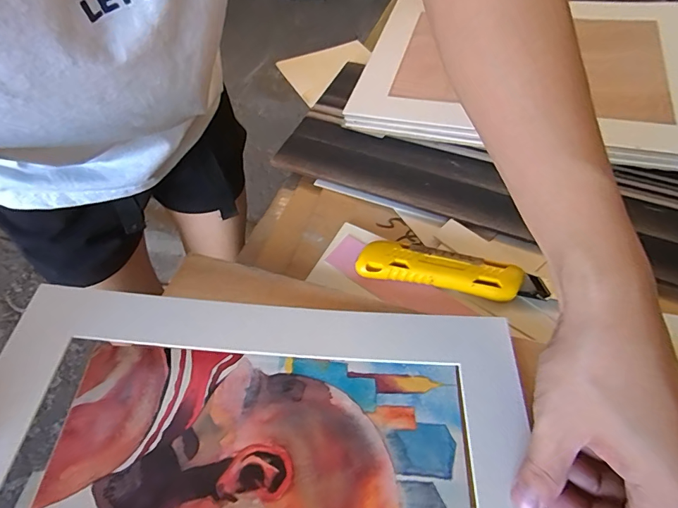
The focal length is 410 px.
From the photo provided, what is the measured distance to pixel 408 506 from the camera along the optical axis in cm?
24.0

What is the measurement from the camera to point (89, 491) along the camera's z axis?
0.248 meters

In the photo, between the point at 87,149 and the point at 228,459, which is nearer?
the point at 228,459

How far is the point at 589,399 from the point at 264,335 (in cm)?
19.9

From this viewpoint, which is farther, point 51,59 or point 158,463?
point 158,463

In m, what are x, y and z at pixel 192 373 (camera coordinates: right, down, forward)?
(-0.105, 0.085, 0.288)

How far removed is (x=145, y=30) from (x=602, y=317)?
0.302 m

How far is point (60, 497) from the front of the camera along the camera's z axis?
246mm

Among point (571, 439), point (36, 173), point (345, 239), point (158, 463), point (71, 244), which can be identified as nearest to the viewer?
point (571, 439)

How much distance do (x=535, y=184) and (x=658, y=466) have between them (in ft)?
0.477

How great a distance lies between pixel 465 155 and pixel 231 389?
11.90 inches

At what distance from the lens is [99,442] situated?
0.264 metres

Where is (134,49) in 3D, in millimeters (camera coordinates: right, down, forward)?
(-130, -129, 258)

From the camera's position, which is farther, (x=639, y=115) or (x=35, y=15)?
(x=639, y=115)

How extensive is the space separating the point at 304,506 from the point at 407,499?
0.061 m

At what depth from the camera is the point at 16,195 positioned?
43.3 cm

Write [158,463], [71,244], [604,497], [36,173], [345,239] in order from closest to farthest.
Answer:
[604,497] → [158,463] → [345,239] → [36,173] → [71,244]

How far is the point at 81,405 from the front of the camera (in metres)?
0.279

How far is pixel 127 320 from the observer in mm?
288

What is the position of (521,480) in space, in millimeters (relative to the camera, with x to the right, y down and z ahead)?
(101, 126, 228)

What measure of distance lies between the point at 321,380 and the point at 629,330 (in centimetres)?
18.0

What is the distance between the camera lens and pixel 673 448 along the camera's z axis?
18.4cm

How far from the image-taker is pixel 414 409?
0.270 meters
